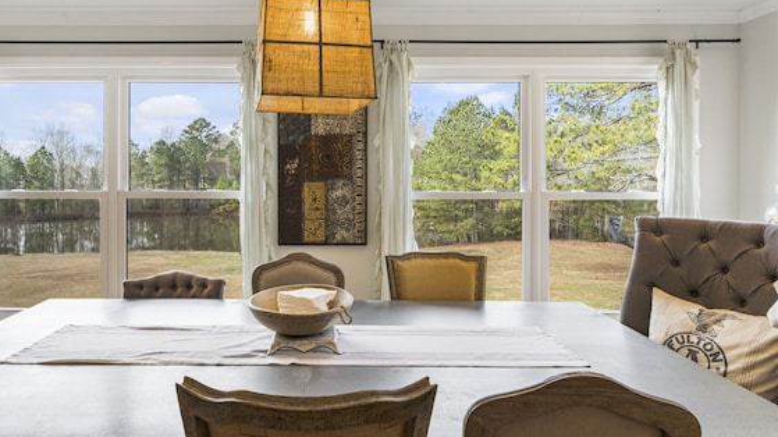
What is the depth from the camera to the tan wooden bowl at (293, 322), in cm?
178.4
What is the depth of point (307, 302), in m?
1.869
